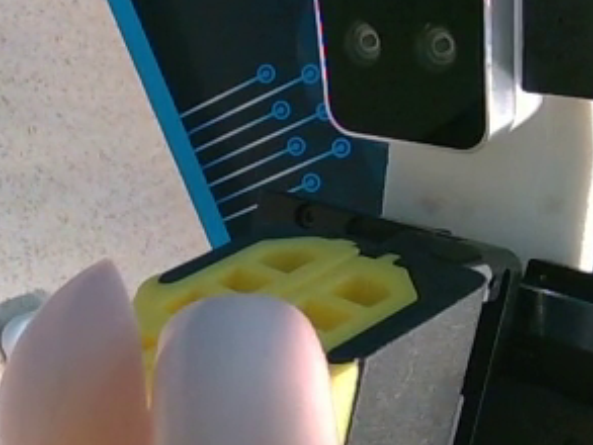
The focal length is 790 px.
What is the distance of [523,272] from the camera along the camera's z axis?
0.525 feet

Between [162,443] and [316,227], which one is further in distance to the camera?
[316,227]

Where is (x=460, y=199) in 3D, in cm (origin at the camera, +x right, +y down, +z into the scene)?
(3.6, -0.5, 18.1)

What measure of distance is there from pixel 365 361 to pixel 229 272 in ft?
0.135

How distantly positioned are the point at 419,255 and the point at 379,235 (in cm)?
2.5

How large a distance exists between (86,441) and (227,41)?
67.5 cm

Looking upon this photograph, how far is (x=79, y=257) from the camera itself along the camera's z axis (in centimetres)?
51.6

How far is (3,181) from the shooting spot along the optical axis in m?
0.473

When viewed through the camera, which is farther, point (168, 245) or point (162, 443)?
point (168, 245)

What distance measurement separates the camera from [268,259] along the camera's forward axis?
15.6cm

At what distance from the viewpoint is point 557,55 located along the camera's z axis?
0.499 ft

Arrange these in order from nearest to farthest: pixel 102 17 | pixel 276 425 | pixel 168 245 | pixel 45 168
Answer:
pixel 276 425
pixel 45 168
pixel 168 245
pixel 102 17

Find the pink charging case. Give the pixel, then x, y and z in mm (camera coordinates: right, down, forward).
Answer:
(239,439), at (-6, 21, 75)

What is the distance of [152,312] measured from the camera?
5.35 inches

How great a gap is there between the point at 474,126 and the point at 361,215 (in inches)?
1.38

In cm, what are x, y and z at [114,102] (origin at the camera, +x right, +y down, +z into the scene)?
(-15.0, -9.8, 64.1)

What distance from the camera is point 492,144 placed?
0.568 ft

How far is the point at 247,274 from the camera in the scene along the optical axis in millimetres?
149
